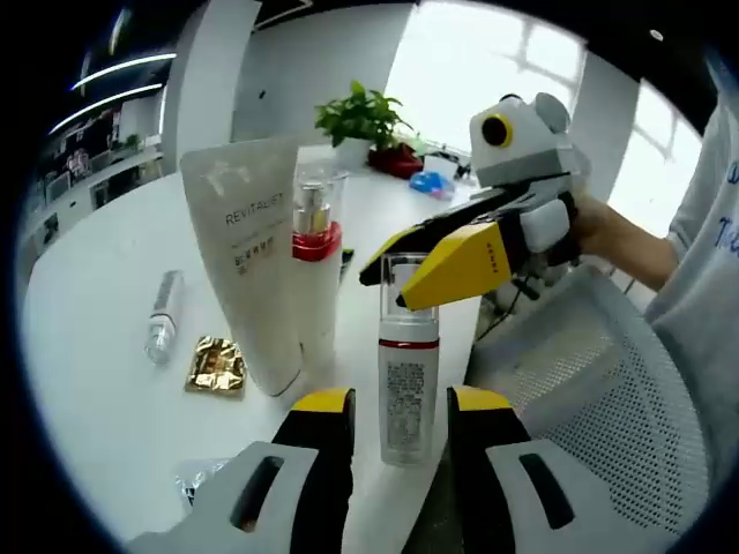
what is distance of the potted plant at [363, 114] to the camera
770mm

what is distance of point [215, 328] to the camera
205mm

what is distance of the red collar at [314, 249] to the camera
132mm

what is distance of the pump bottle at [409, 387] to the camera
99mm

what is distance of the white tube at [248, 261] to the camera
88mm

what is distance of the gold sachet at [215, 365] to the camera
173mm

